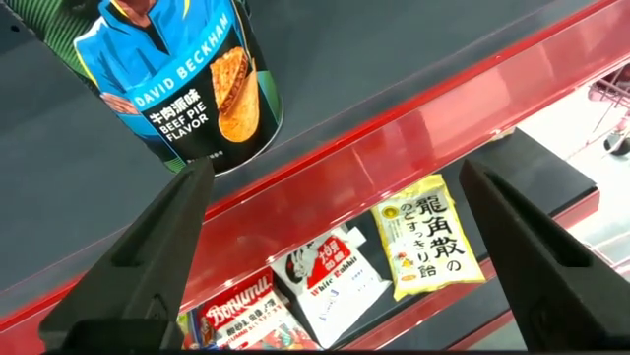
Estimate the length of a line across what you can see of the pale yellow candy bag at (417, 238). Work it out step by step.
Physical size ≈ 12.5 cm
Opposite edges: (384, 247), (461, 227)
Size in pixels = √((461 − 384)² + (247 − 227)²) = 80 px
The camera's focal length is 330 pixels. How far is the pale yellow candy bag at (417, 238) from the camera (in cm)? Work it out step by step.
Distance = focal length × physical size / size in pixels = 330 × 12.5 / 80 = 51.6 cm
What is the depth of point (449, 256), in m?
0.496
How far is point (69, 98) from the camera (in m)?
0.228
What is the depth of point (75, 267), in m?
0.133
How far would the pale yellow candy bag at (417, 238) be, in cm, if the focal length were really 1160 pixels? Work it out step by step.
Distance = focal length × physical size / size in pixels = 1160 × 12.5 / 80 = 181.2 cm
